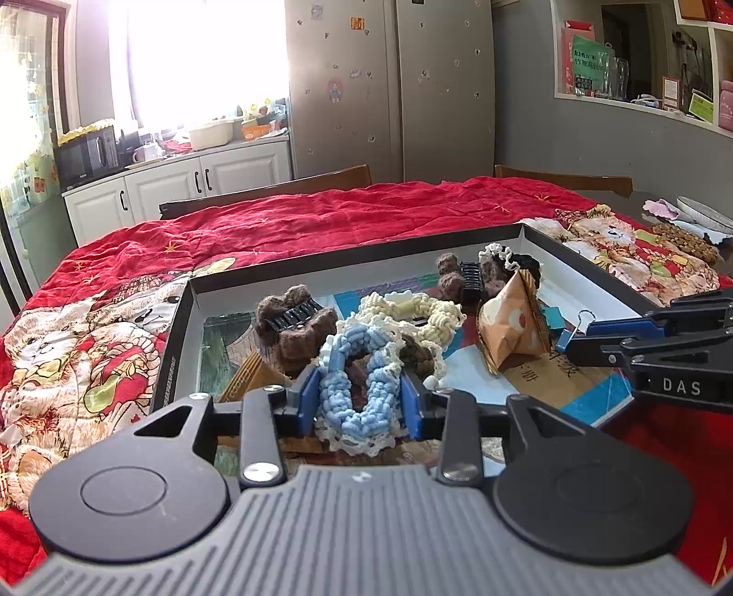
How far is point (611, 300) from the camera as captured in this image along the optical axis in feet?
0.730

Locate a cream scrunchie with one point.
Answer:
(408, 312)

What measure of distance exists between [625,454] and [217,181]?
1.794m

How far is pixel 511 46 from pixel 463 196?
124.5 centimetres

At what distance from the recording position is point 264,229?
424 millimetres

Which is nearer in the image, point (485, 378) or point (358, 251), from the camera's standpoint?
point (485, 378)

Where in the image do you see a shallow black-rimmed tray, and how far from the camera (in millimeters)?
[179, 321], 205 millimeters

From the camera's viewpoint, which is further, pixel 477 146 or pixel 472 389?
pixel 477 146

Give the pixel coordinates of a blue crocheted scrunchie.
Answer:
(355, 390)

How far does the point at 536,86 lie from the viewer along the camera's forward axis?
110.5 cm

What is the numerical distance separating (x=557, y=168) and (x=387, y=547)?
4.751 ft

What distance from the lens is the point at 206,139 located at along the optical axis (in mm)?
1522

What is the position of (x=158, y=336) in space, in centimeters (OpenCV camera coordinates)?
(-17.2, 3.8, 24.8)

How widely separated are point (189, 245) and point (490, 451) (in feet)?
1.354

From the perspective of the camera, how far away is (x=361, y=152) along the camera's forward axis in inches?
51.79

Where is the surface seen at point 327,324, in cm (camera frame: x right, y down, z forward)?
(-2.1, 1.9, 20.2)

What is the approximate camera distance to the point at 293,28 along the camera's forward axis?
99.7 cm

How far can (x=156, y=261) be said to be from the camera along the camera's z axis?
0.372 metres

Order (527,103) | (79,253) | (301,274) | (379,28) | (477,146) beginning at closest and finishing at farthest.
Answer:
(301,274), (79,253), (379,28), (527,103), (477,146)

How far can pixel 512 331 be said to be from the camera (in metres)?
0.182
